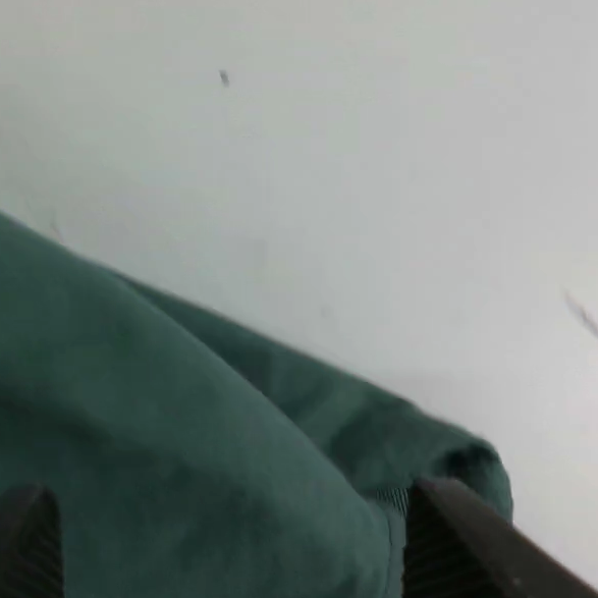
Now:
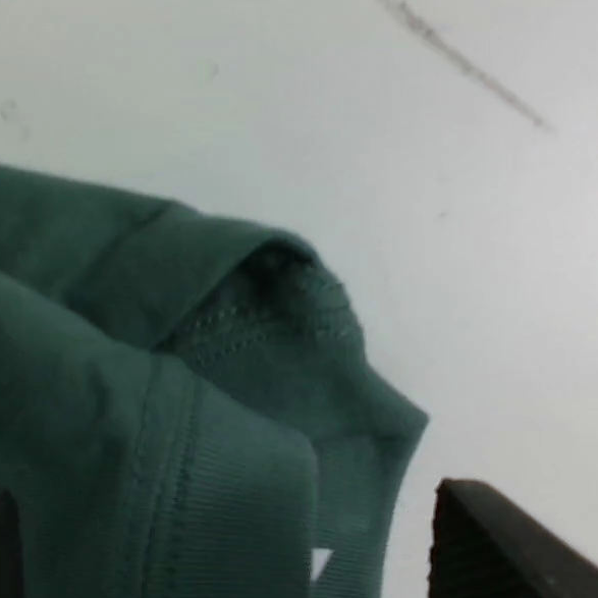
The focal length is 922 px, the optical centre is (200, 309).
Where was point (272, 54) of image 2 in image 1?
[501, 318]
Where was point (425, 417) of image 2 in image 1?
hidden
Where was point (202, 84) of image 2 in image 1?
[456, 326]
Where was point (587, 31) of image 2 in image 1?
out of view
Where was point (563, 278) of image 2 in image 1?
out of view
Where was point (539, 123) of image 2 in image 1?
out of view
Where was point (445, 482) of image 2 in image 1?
on the gripper
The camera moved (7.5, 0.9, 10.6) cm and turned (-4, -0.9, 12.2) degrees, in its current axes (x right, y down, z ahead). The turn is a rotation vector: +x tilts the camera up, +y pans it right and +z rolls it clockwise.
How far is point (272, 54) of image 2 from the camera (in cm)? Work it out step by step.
In image 1: (501, 318)
Lens distortion: small
Corrected for the turn = (501, 318) rotated by (4, 0.9, -12.2) degrees = (506, 188)
Parallax in x = 506 - 272 = 234 px
Pixels from centre = 506 - 200 = 306 px
Depth = (focal length * move right - pixels from centre * move ahead) / parallax = (922 * 7.5 - 306 * 10.6) / 234 = (6915 - 3243.6) / 234 = 3671.4 / 234 = 15.7 cm
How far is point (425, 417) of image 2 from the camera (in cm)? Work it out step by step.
In image 1: hidden, so can't triangulate
Depth by eye: about 15.9 cm
